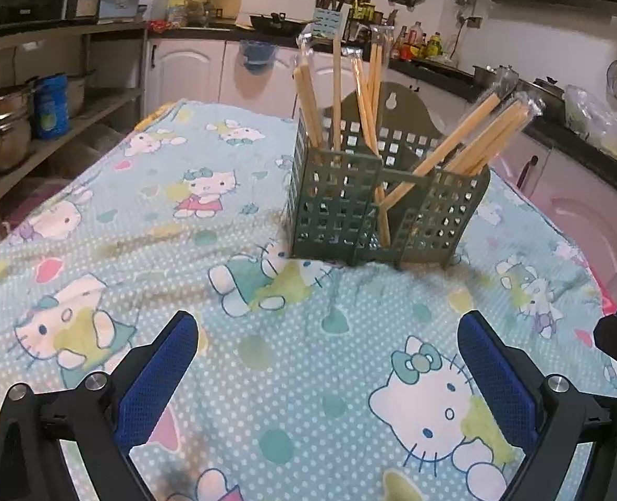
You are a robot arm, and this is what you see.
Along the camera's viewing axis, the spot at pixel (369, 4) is 1626mm out.
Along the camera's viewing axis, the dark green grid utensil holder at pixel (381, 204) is 274mm out.
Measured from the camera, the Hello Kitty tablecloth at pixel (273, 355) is 207mm away.
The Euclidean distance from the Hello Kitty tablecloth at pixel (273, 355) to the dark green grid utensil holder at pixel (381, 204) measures 156mm.
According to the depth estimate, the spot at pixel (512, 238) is 404mm from the camera.
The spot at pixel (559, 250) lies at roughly 403mm from the camera.
